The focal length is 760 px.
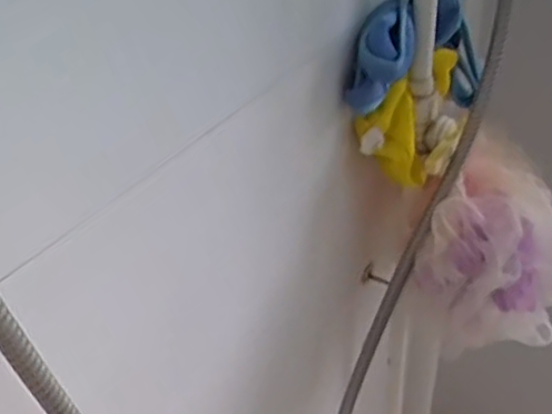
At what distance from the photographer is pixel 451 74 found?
2.213 feet

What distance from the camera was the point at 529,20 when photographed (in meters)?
1.010

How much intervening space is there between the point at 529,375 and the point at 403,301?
0.630 m

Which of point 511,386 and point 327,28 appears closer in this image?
point 327,28

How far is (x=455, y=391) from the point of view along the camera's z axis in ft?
4.176

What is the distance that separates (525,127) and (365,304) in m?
0.588

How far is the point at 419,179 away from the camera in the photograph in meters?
0.659

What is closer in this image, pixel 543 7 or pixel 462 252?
pixel 462 252

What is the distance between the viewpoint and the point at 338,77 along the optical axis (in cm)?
61.0

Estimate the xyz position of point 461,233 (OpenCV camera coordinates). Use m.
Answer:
(0.159, 0.022, 0.640)

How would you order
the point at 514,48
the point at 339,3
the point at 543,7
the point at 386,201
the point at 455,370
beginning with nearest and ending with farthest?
the point at 339,3
the point at 386,201
the point at 543,7
the point at 514,48
the point at 455,370

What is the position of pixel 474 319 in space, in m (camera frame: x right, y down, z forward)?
(0.169, 0.096, 0.637)

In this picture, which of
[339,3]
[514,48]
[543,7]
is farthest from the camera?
[514,48]

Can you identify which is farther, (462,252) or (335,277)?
(335,277)

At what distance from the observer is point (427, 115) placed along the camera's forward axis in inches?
25.58

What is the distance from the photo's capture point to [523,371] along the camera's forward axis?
1292 millimetres

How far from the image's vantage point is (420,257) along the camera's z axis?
25.85 inches

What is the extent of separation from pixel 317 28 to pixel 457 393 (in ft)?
2.769

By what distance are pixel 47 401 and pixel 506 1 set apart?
43.8 cm

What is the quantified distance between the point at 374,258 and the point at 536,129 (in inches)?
22.50

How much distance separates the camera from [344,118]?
628 millimetres

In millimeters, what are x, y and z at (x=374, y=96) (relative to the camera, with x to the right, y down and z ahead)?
(80, -90, 611)

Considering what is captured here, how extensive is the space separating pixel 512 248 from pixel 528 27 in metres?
0.514
